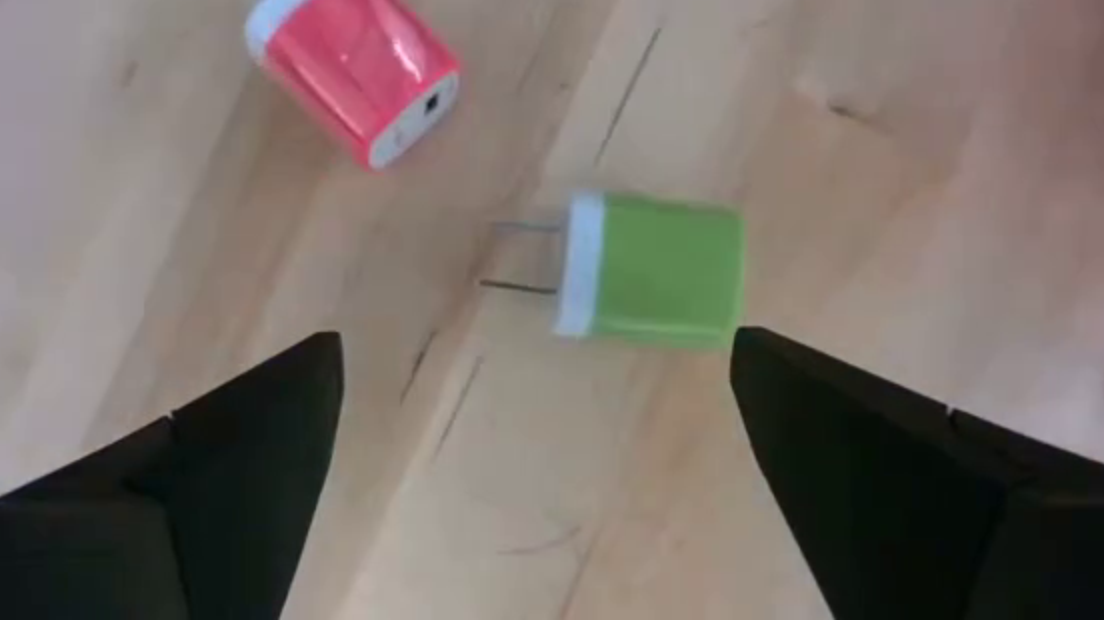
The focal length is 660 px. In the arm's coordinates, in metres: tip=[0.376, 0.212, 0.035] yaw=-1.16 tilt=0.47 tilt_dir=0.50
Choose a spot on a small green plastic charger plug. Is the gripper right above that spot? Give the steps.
Small green plastic charger plug: pixel (649, 269)
Where the gripper would land: (546, 352)
Offset right in the picture ≈ 0.019 m
Offset up in the picture ≈ 0.018 m
Picture right, in the arm's axes = (cos(yaw), sin(yaw)) = (cos(-1.16), sin(-1.16)) = (0.399, -0.917)
Picture up, in the arm's axes = (-sin(yaw), cos(yaw)) = (0.917, 0.399)
Move = offset right × picture right + offset up × picture up = 0.019 × (0.399, -0.917) + 0.018 × (0.917, 0.399) = (0.024, -0.010) m
Goal = tip + move = (0.376, 0.212) + (0.024, -0.010) = (0.400, 0.202) m
Length of the move = √(0.024² + (-0.010)²) = 0.026 m
Lined up (within 0.02 m)? 0.026 ≥ 0.02, so no
